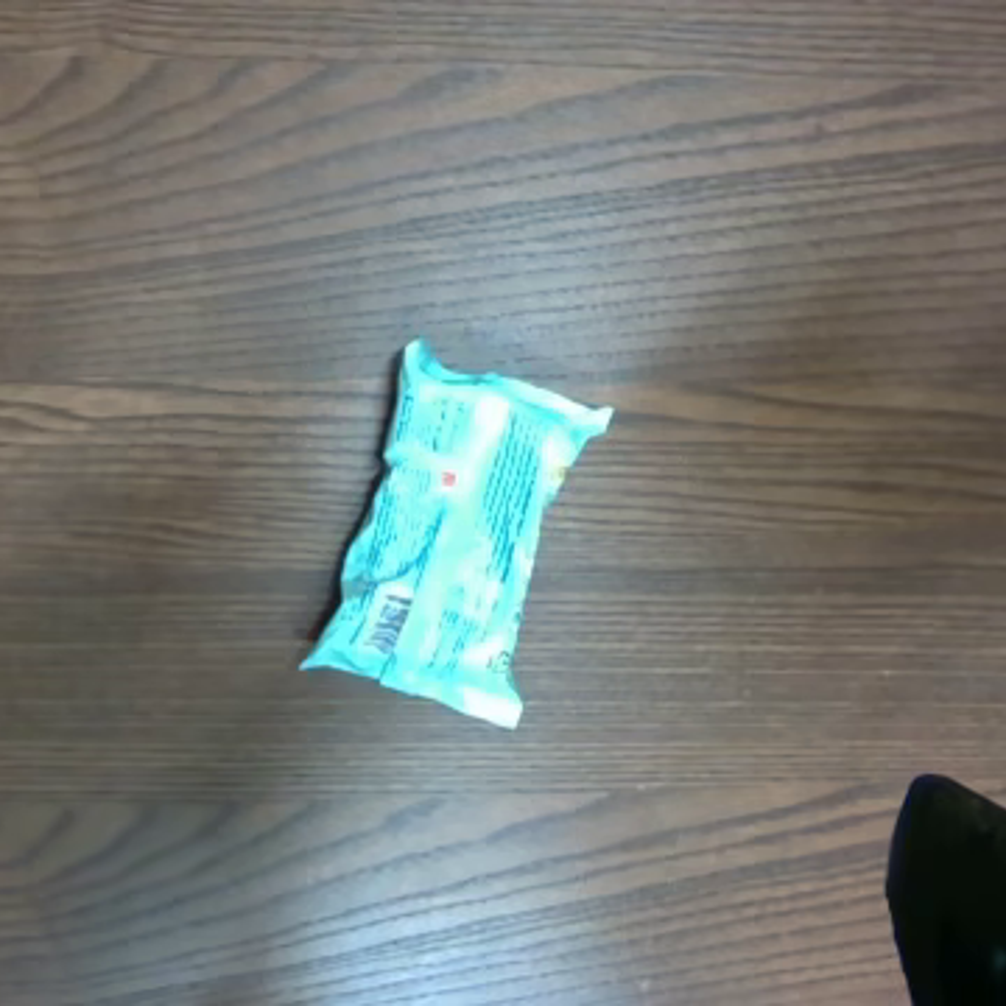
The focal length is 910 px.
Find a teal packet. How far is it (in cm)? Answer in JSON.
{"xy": [487, 437], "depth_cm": 32.6}
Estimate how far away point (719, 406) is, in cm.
36.0
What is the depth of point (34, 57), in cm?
33.5
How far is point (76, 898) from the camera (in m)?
0.354
